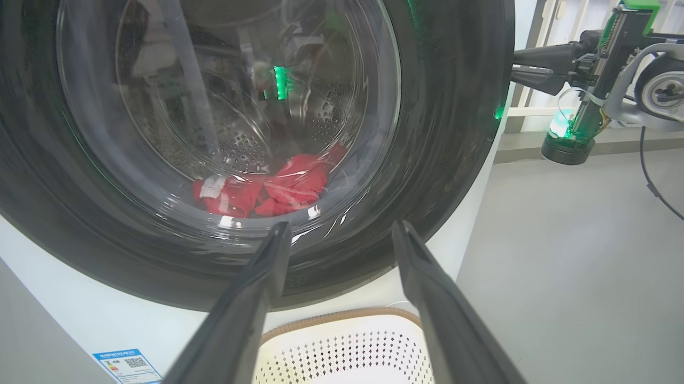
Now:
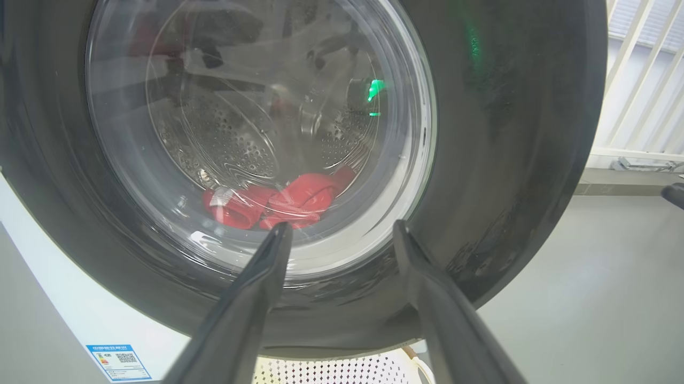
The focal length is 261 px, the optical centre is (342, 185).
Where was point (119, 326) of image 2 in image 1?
[124, 331]
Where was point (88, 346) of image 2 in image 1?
[95, 355]
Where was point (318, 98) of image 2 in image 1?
[303, 69]
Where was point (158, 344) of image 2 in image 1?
[166, 345]
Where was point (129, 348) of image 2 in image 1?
[137, 352]
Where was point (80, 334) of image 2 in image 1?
[85, 344]
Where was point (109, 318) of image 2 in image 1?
[111, 323]
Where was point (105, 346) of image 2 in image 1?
[112, 353]
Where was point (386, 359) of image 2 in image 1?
[400, 337]
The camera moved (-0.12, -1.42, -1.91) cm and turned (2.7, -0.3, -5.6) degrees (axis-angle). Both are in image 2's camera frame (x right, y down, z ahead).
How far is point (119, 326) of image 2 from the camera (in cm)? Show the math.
Same point in image 1: (124, 331)
Lens distortion: too large to triangulate
Depth ≈ 35.7 cm
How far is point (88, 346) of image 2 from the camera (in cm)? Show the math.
Same point in image 1: (95, 355)
Lens distortion: too large to triangulate
Depth ≈ 37.4 cm
